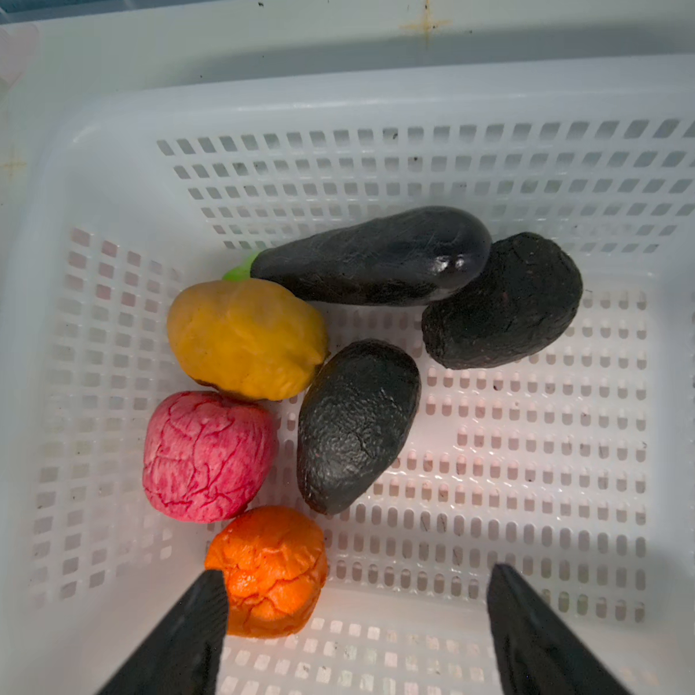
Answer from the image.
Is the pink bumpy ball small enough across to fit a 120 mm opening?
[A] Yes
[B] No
[A] Yes
